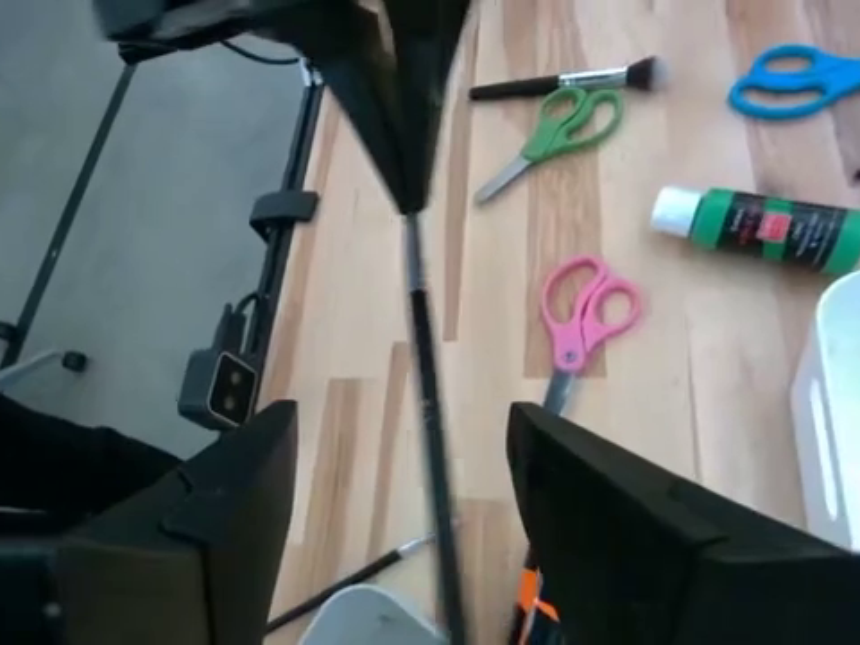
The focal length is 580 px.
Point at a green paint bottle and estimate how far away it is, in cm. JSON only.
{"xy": [812, 235], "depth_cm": 29.7}
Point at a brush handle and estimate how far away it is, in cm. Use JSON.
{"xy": [534, 86], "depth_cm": 43.8}
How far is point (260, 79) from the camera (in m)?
1.995
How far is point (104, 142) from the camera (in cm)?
218.2
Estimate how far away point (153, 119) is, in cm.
213.0
